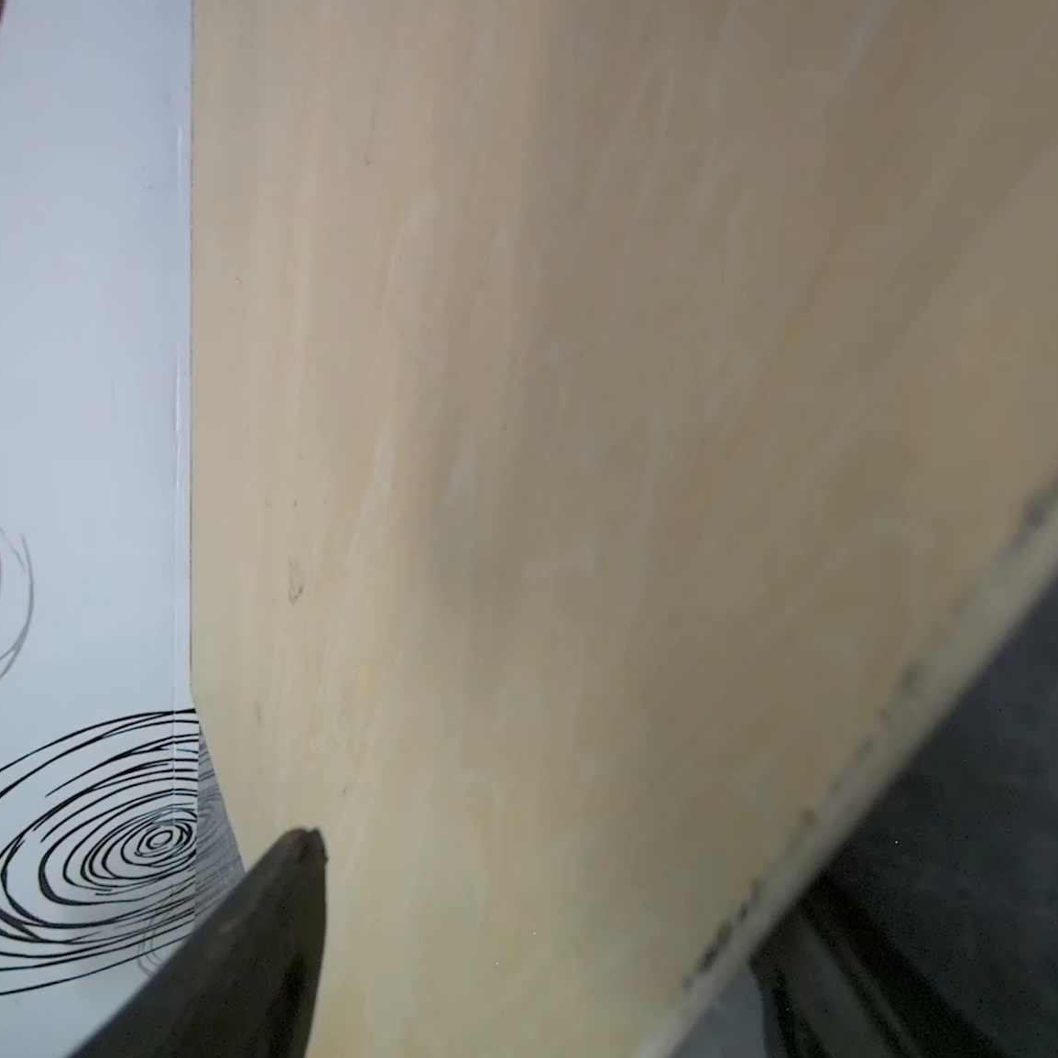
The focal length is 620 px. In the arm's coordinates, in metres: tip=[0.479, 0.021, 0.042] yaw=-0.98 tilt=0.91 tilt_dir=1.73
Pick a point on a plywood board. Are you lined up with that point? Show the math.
Plywood board: at (602, 215)
Going straight down, the gripper lands at: (630, 806)
Offset right in the image ≈ -0.005 m
Offset up in the image ≈ 0.093 m
Image right, in the arm's axes = (cos(yaw), sin(yaw)) = (cos(-0.98), sin(-0.98)) = (0.557, -0.830)
Image up, in the arm's axes = (-sin(yaw), cos(yaw)) = (0.830, 0.557)
Move = offset right · image right + offset up · image up = -0.005 · (0.557, -0.830) + 0.093 · (0.830, 0.557) = (0.074, 0.056) m
New position = tip + move = (0.479, 0.021) + (0.074, 0.056) = (0.553, 0.077) m
Length of the move = √(0.074² + 0.056²) = 0.093 m
Lined up (within 0.02 m)? 0.093 ≥ 0.02, so no
